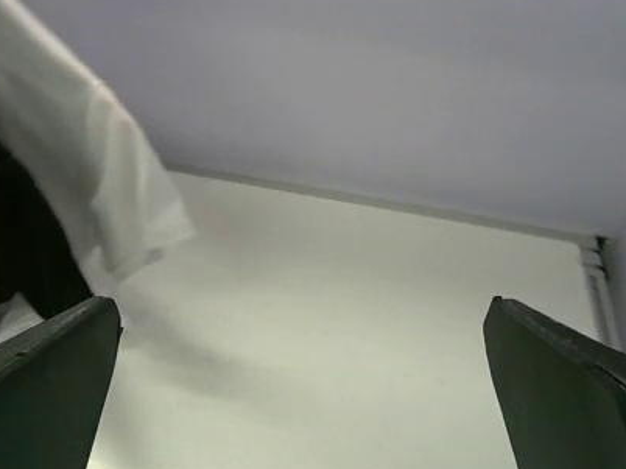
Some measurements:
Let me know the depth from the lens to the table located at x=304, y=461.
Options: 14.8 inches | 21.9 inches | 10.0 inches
21.9 inches
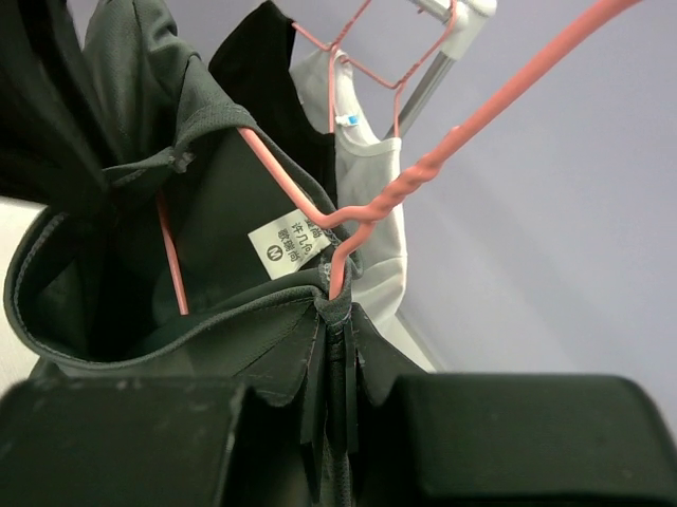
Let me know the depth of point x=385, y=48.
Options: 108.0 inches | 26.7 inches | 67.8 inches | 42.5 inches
26.7 inches
